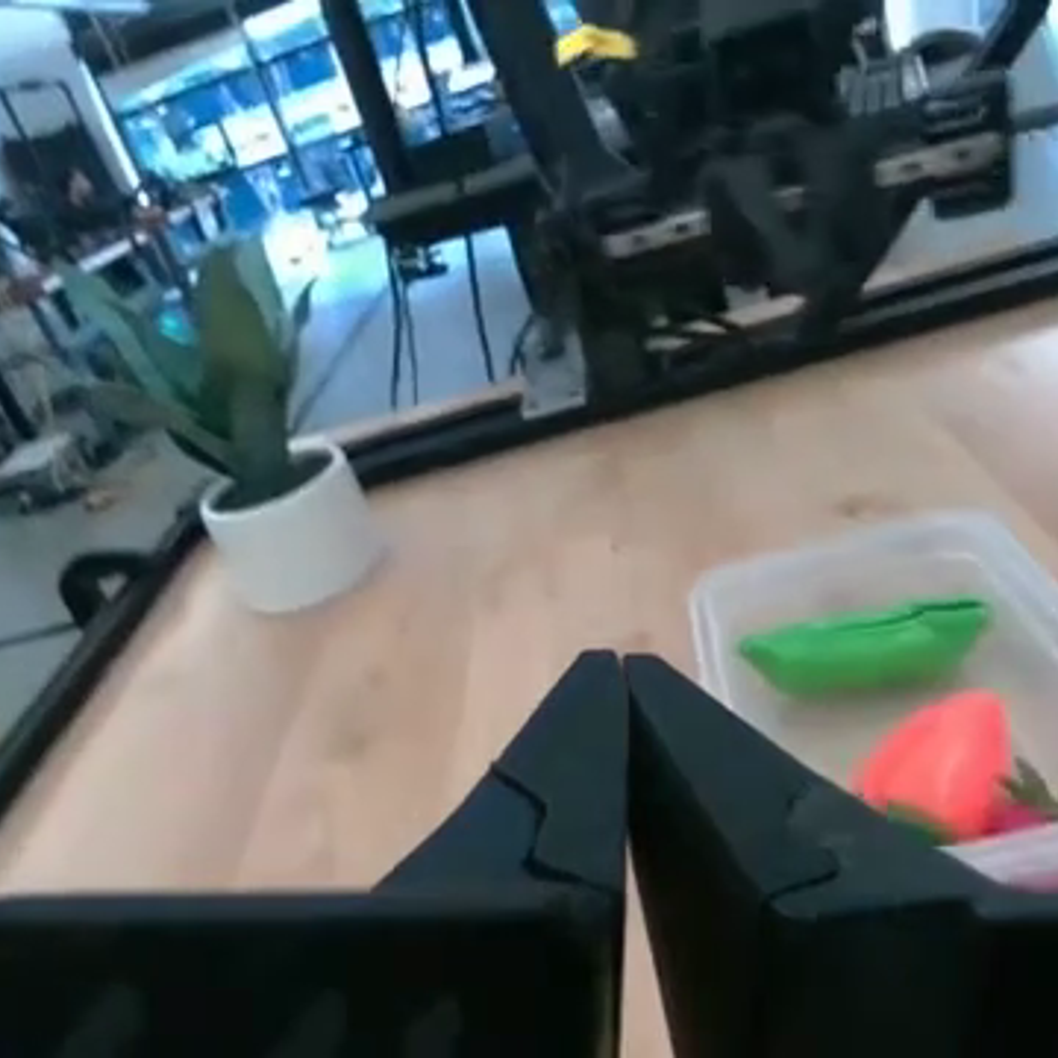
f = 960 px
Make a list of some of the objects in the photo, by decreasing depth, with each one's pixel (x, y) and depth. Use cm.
- potted plant: [289, 518], 56.6 cm
- green toy pea pod: [921, 642], 35.8 cm
- red toy strawberry: [944, 765], 29.1 cm

